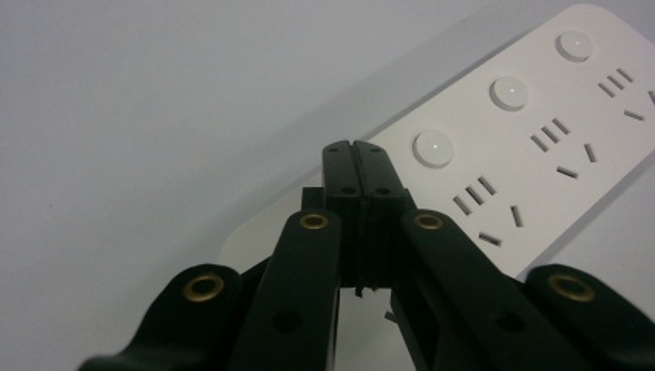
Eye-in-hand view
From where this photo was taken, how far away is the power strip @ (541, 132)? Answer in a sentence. The power strip @ (541, 132) sits about 5.1 inches away.
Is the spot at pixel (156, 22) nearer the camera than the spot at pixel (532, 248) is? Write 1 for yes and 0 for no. 0
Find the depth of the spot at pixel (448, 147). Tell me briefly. 4.9 inches from the camera.
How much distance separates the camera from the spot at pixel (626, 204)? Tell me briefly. About 6.1 inches from the camera.
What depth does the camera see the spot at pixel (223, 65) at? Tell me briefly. 6.8 inches, roughly.
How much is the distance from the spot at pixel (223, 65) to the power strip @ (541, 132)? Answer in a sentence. It's about 5.9 inches.
